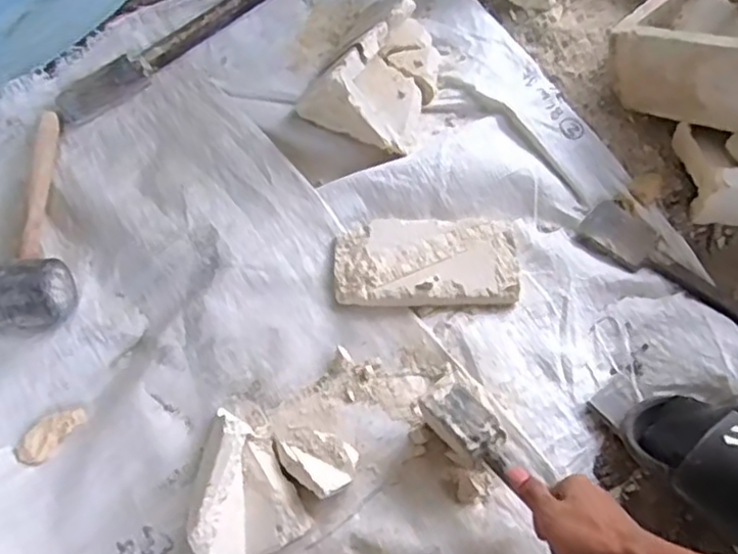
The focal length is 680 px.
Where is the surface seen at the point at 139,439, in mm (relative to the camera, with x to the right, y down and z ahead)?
(-232, 164, 695)

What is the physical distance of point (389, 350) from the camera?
0.72m

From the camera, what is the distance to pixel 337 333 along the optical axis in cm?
72.7

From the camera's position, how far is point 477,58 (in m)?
0.85

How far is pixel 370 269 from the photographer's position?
730 mm

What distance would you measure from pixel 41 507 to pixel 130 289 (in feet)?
0.78

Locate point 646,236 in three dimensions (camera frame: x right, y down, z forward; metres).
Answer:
(0.309, -0.045, 0.747)

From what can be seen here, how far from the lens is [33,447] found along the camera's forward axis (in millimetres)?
704

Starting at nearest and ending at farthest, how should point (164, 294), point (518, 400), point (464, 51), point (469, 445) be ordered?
1. point (469, 445)
2. point (518, 400)
3. point (164, 294)
4. point (464, 51)

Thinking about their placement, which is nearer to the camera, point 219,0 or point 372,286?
point 372,286

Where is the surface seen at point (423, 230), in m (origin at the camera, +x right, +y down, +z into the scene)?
(0.061, -0.051, 0.752)

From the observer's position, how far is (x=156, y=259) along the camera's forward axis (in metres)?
0.76

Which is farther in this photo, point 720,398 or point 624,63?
point 624,63

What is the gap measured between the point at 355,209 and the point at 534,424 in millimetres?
309

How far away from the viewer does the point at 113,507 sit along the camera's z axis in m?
0.67

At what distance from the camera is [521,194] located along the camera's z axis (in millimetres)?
775

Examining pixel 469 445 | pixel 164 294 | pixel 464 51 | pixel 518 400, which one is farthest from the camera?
pixel 464 51

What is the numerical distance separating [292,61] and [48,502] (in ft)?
1.91

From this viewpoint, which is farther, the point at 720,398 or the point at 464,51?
the point at 464,51

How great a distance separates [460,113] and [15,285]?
52.7cm

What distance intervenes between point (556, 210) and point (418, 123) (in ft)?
0.64

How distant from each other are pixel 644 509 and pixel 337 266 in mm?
392

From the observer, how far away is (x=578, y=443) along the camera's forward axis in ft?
2.17
